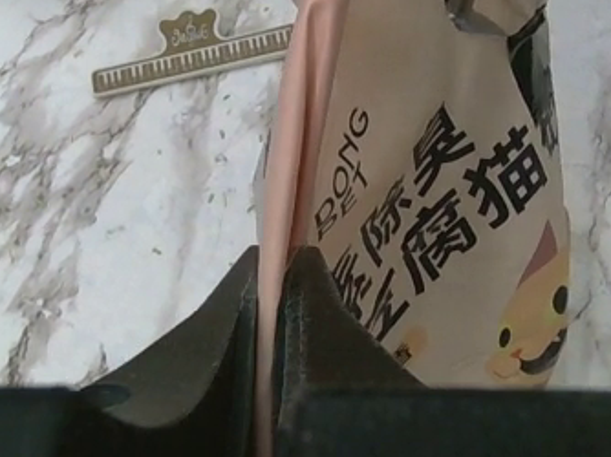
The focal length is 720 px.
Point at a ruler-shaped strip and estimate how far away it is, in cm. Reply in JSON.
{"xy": [194, 55], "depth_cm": 47.7}
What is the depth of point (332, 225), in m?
0.17
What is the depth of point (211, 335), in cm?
9.5
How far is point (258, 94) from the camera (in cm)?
46.5
